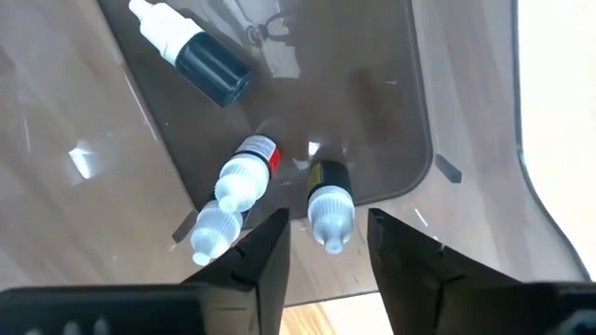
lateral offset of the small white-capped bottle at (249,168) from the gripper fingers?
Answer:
From here, 1.2 in left.
